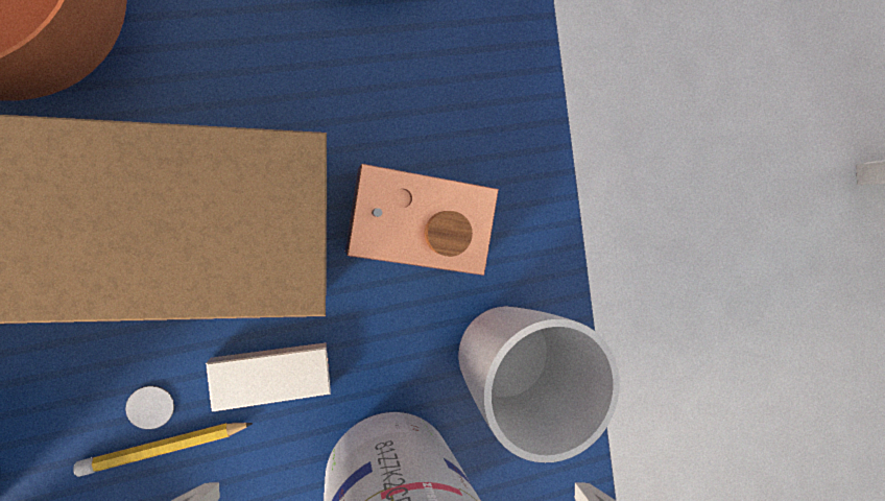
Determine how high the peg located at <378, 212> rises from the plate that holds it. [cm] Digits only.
1.2
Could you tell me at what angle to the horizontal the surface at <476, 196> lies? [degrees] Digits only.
0
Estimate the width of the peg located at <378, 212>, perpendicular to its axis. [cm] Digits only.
0.4
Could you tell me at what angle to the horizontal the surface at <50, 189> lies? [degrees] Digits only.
0
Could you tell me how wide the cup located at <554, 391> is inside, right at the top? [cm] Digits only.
6.6
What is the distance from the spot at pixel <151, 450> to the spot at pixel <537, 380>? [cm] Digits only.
22.5
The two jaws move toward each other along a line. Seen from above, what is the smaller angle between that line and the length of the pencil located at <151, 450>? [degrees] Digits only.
11
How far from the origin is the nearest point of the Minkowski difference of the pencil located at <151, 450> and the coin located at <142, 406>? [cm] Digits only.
0.7
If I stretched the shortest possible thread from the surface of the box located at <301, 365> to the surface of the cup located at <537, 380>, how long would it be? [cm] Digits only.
7.7
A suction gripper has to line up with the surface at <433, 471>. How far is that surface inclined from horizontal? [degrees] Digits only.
89
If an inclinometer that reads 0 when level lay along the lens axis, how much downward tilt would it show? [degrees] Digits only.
76
